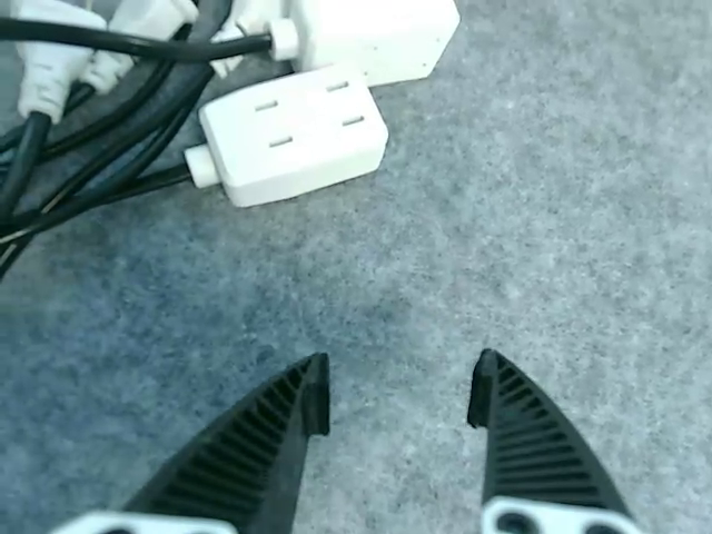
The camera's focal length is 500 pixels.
How wide is the plug located at column 297, row 134, so I know how far to open the claw? In millimetres, please. No need to be exact.
Best guess: 33 mm.
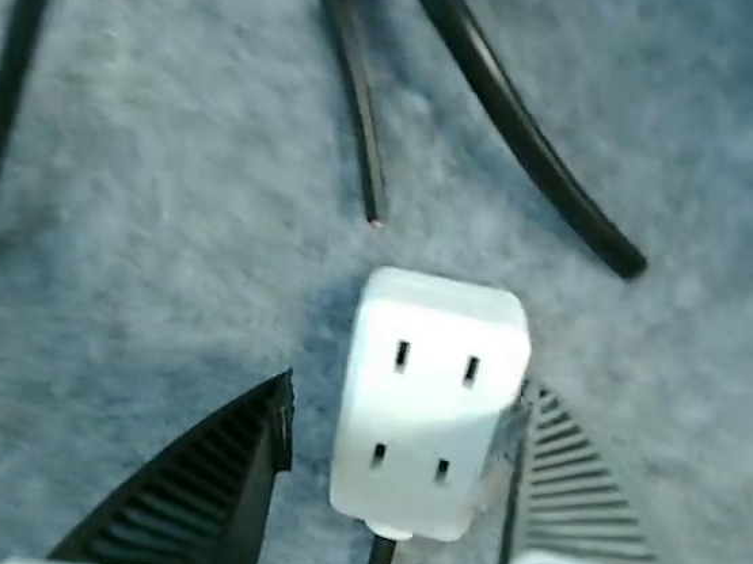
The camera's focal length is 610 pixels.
How wide is the white two-socket outlet block located at column 441, row 346, so I know how far to open the claw? In millimetres, please. No need to be exact.
Best guess: 29 mm.
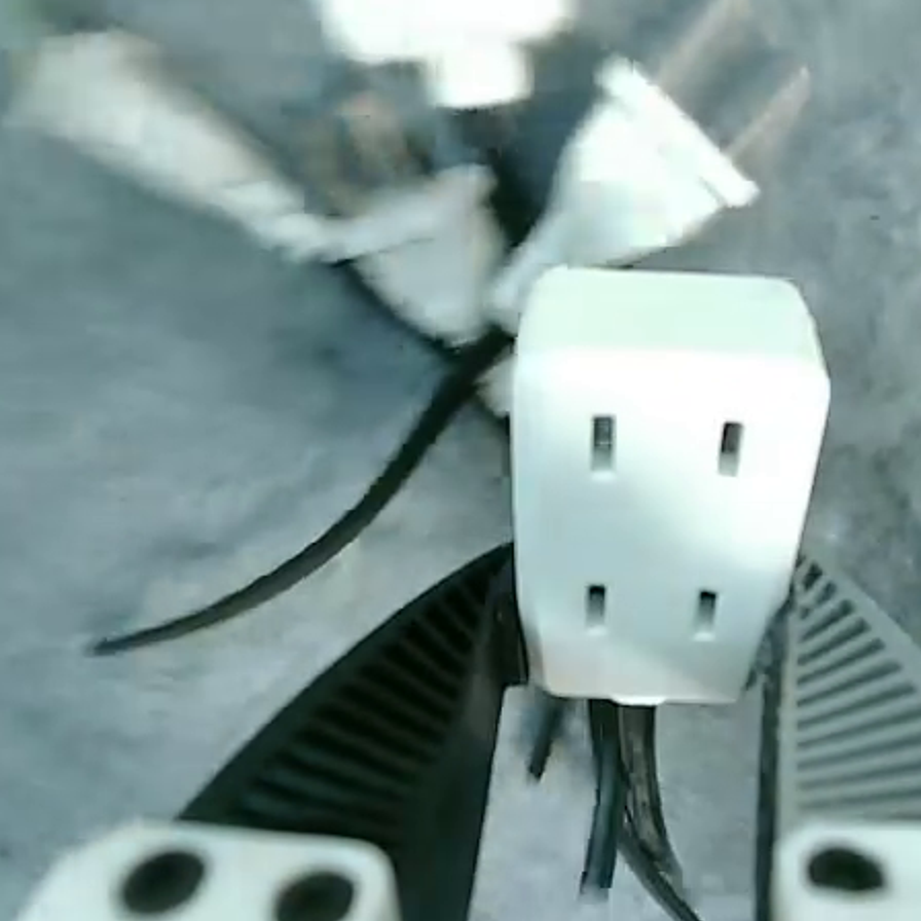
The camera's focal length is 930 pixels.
How wide is the white outlet block located at column 671, row 391, so I know how far to open the claw? In millimetres, please. No need to be exact.
Best guess: 34 mm.
